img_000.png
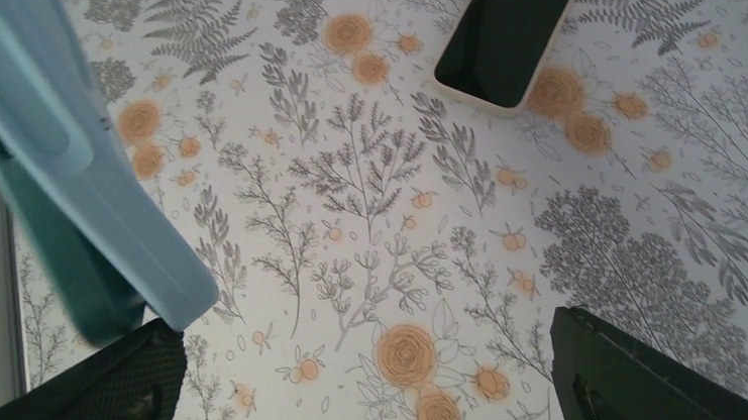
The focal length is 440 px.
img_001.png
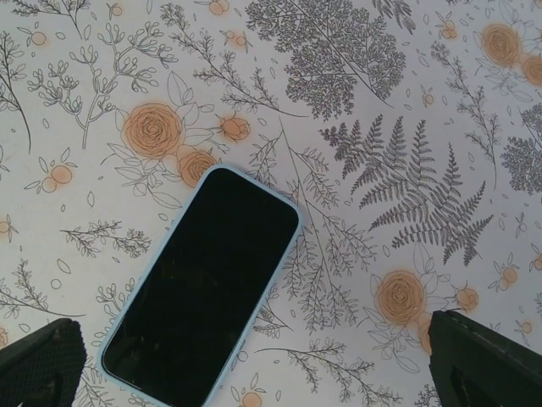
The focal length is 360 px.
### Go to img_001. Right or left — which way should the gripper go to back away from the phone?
Right.

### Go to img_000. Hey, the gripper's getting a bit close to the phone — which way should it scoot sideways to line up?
Right.

